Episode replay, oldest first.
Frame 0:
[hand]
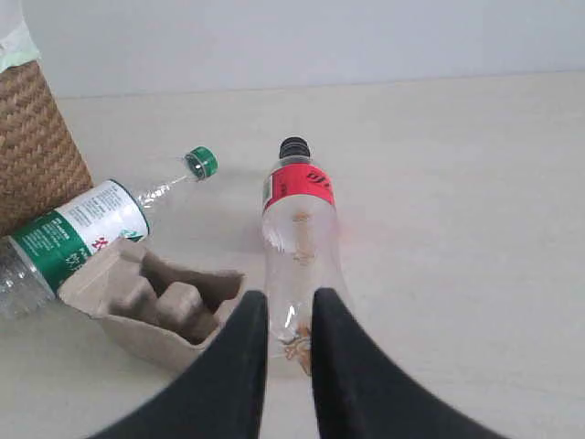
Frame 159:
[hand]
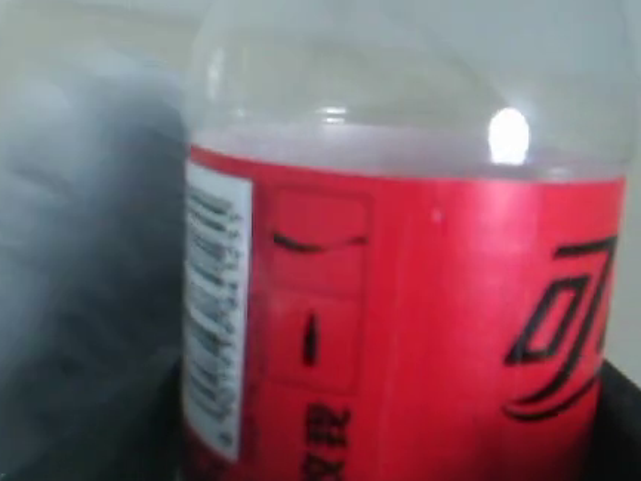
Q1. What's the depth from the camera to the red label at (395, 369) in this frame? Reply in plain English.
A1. Roughly 0.082 metres from the viewpoint.

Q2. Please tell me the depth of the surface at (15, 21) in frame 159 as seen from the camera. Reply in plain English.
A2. 0.578 metres, roughly.

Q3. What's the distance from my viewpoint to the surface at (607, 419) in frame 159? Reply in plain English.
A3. Around 0.094 metres.

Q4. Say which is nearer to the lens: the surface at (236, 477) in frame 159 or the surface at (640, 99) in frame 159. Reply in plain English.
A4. Going with the surface at (236, 477) in frame 159.

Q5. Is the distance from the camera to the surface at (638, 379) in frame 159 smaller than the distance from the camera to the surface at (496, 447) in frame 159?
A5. No.

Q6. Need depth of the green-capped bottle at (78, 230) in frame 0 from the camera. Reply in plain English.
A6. I'd say 0.363 metres.

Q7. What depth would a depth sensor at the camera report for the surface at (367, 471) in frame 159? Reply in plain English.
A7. I'd estimate 0.084 metres.

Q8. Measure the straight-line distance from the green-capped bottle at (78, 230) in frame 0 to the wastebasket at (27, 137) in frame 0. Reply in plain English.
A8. That's roughly 0.102 metres.

